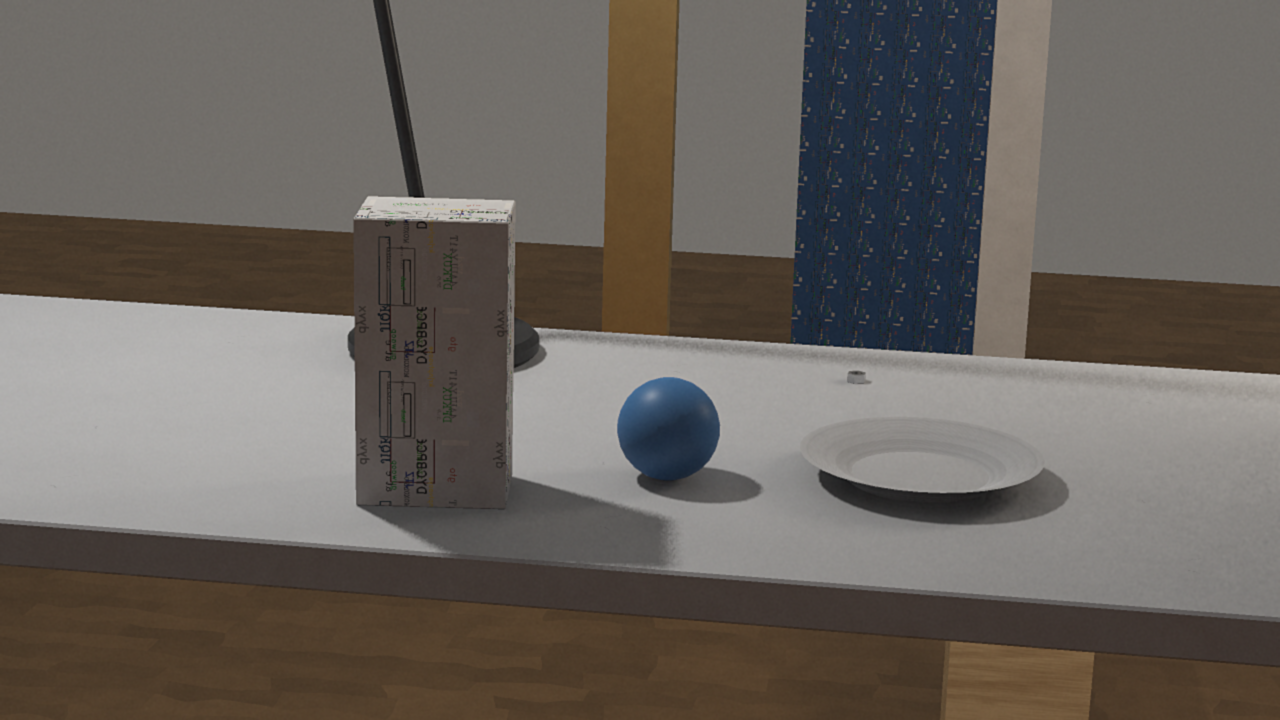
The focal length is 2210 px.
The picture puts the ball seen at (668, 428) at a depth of 1.4 m.
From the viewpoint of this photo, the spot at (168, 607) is 3.6 m away.
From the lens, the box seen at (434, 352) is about 1.3 m away.
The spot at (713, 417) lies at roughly 1.4 m from the camera.
